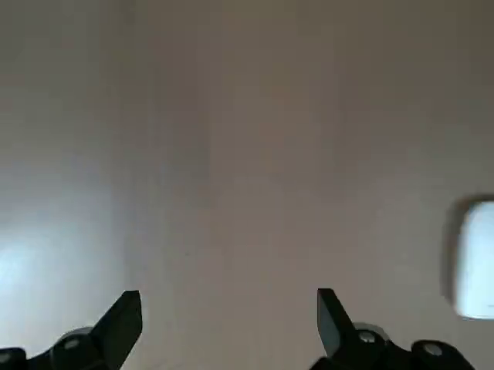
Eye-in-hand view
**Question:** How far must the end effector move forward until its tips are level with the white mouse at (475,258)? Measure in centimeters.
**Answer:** 9.7

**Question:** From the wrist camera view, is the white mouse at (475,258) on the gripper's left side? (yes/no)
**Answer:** no

